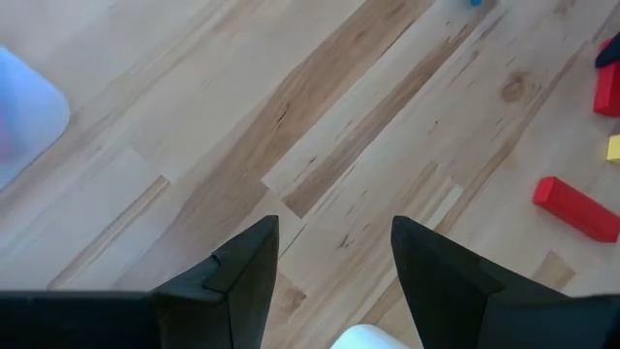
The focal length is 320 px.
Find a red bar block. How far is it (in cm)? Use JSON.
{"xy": [558, 198], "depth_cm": 26.9}
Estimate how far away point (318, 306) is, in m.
0.243
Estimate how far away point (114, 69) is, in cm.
23.9
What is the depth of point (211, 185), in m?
0.241
